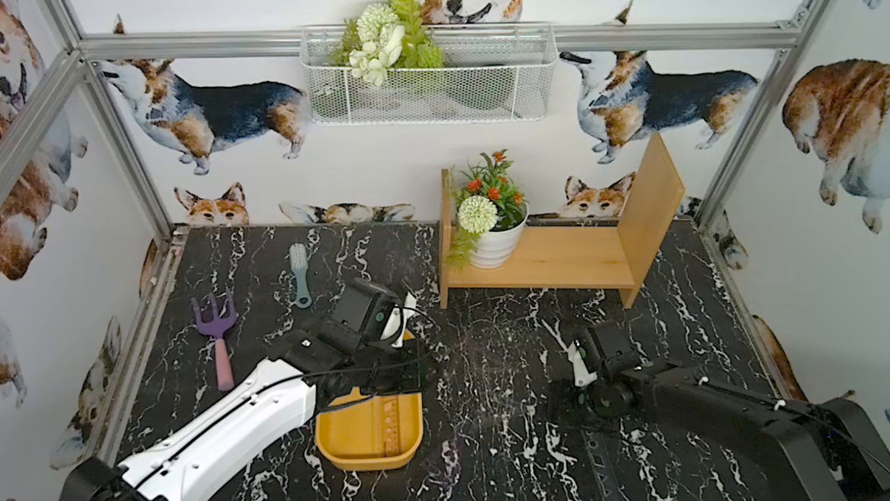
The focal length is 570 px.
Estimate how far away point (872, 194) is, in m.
0.844
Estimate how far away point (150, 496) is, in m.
0.433
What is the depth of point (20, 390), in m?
0.802
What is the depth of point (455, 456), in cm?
91.3
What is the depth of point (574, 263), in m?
1.079
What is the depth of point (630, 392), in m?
0.690
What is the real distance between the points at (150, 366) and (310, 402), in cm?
60.0
